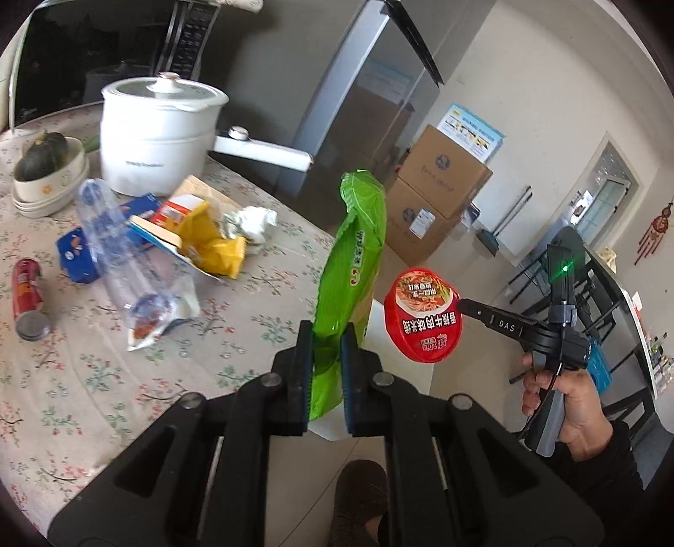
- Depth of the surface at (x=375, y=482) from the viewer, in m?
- Roughly 0.406 m.
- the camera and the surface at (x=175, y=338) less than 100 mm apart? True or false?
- False.
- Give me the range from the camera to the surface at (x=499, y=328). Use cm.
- Roughly 19.9 cm.
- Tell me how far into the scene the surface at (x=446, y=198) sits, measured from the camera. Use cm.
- Roughly 101.5 cm.
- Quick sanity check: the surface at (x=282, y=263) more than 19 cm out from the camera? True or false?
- True.
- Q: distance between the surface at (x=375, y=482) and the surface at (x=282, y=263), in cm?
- Roughly 50.7 cm.
